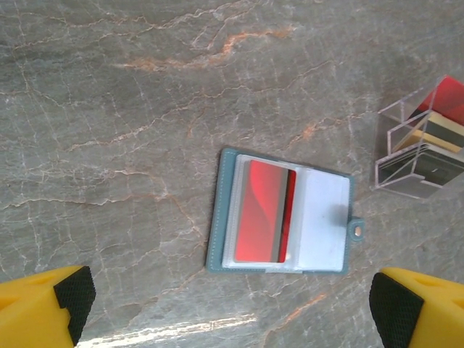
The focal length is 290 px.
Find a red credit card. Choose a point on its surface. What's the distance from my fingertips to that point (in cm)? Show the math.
Where the fingertips would meet: pixel (232, 280), depth ~ 9.4 cm
Red credit card: pixel (264, 202), depth ~ 25.2 cm
Ahead = object depth - fingertip depth = 25.2 - 9.4 = 15.8 cm
Right of the fingertips ~ 3.1 cm
Down from the fingertips ~ -1.0 cm
Total distance = sqrt(ahead**2 + right**2 + down**2) = sqrt(15.8**2 + 3.1**2 + (-1.0)**2) = 16.1 cm
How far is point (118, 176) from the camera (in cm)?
20.8
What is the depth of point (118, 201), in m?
0.208
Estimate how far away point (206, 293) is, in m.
0.236
